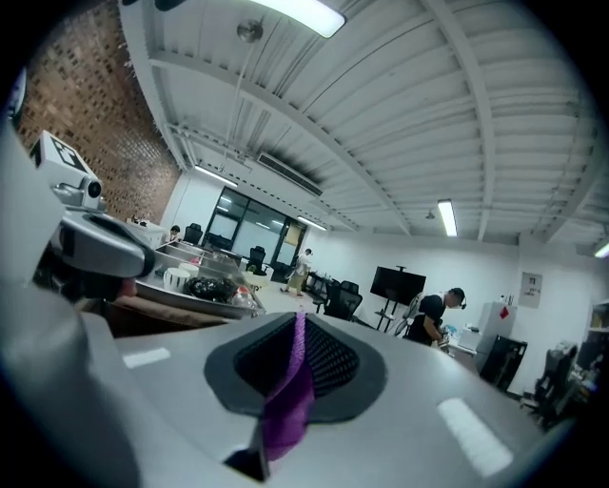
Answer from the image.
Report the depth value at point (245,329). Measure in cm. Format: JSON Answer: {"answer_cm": 7.3}
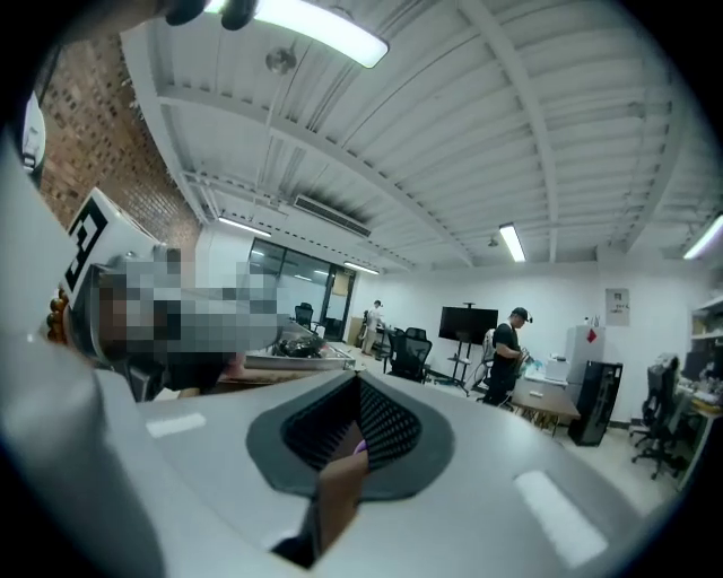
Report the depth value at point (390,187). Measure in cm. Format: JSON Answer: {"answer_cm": 232.0}
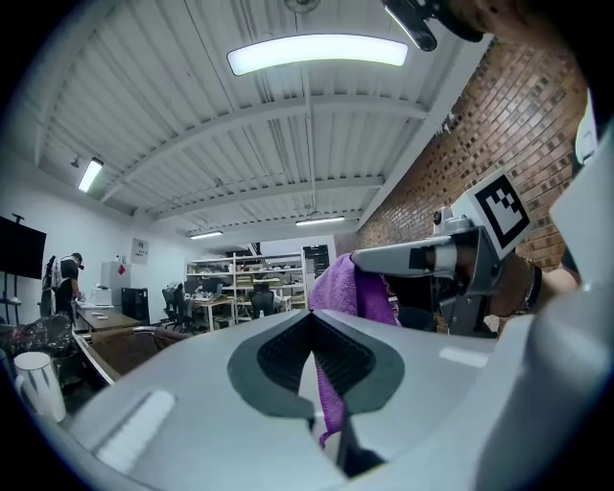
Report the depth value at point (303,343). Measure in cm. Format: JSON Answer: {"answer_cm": 9.2}
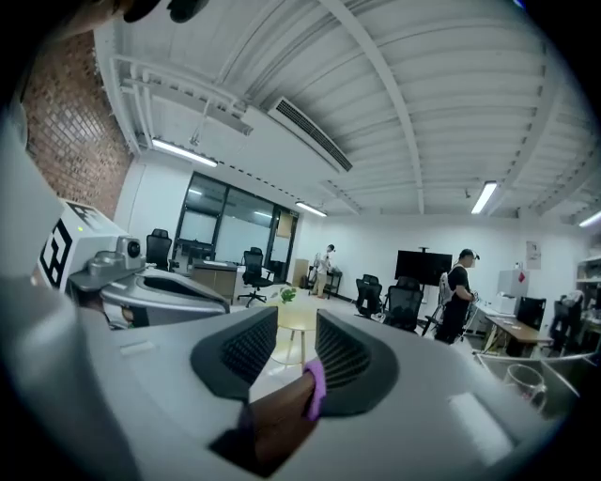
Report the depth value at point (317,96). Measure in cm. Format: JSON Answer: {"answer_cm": 149.6}
